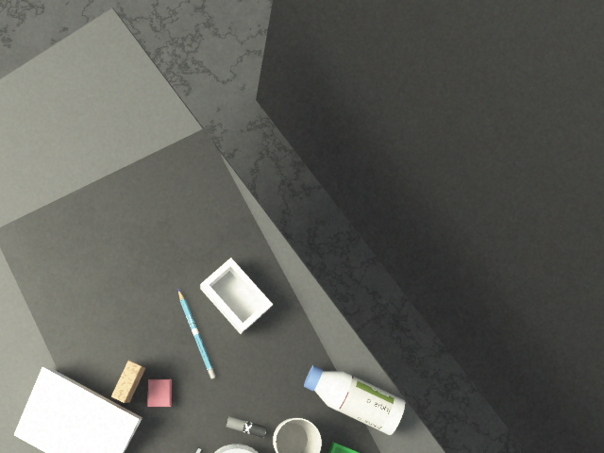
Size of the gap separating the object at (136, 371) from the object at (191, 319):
0.074 m
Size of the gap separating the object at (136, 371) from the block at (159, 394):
0.010 m
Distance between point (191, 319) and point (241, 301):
0.070 m
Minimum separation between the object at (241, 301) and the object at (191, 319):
0.024 m
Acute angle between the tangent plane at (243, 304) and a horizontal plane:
0 deg
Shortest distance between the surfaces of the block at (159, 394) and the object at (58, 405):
0.016 m
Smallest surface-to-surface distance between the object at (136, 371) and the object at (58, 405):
0.008 m
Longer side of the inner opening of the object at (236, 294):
0.065 m
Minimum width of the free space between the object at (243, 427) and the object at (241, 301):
0.106 m
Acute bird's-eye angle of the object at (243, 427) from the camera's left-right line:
15 deg
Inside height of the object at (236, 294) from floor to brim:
0.039 m
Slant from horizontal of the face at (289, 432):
0 deg
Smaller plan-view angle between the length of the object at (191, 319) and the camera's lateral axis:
67 deg
